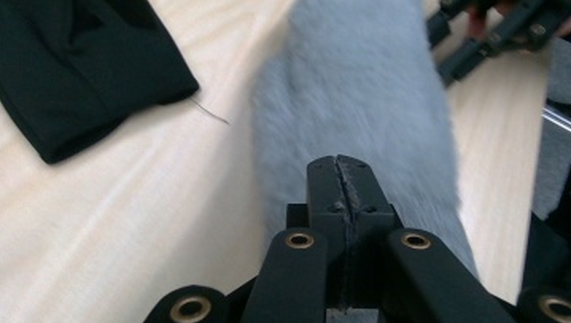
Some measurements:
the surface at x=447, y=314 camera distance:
5.2 cm
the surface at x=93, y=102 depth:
19.3 cm
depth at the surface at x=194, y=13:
25.3 cm
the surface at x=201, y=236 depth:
18.3 cm
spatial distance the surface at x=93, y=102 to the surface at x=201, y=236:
9.4 cm
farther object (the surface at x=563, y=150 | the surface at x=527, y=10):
the surface at x=563, y=150
